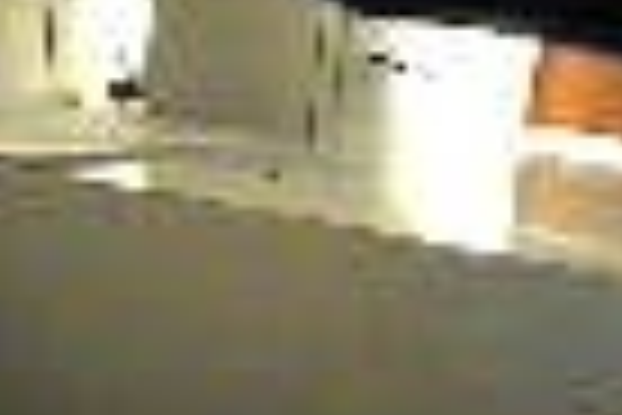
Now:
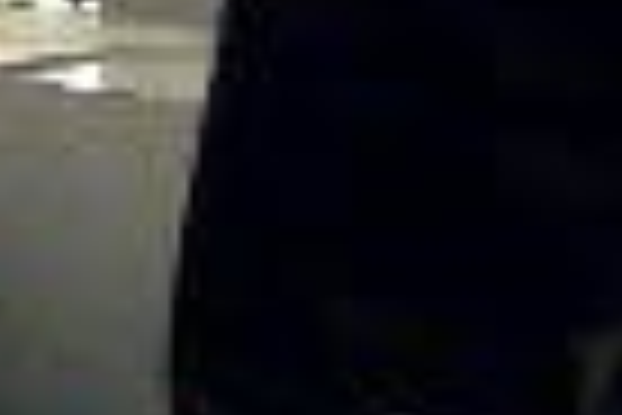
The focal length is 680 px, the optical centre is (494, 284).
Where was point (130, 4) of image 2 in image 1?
[174, 107]
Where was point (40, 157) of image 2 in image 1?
[79, 253]
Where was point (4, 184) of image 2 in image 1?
[40, 278]
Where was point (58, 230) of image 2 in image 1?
[91, 326]
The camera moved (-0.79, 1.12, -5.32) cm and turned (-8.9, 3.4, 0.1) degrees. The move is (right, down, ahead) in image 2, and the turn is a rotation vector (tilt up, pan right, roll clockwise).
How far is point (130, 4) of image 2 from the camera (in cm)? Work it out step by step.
In image 1: (174, 107)
Lens distortion: too large to triangulate
Estimated depth: about 307.2 cm
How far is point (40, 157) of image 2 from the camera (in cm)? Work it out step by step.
In image 1: (79, 253)
Lens distortion: too large to triangulate
Estimated depth: about 196.3 cm
